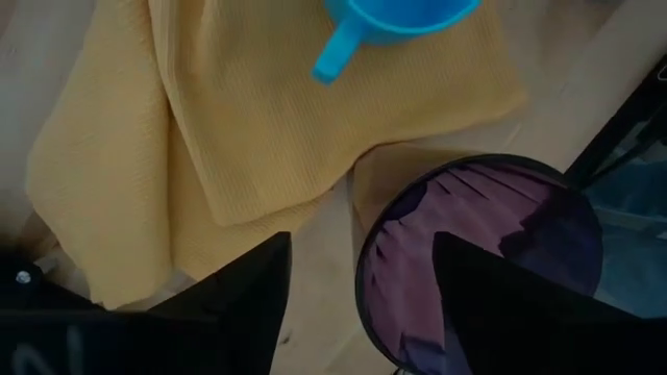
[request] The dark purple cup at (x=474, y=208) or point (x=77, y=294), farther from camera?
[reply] point (x=77, y=294)
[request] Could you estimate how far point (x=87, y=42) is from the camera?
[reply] Somewhere near 19.5 cm.
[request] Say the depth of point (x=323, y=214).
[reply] Maybe 28.9 cm.
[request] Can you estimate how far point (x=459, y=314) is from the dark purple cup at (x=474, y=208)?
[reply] Close to 5.7 cm.
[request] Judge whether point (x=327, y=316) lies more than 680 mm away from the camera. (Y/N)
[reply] N
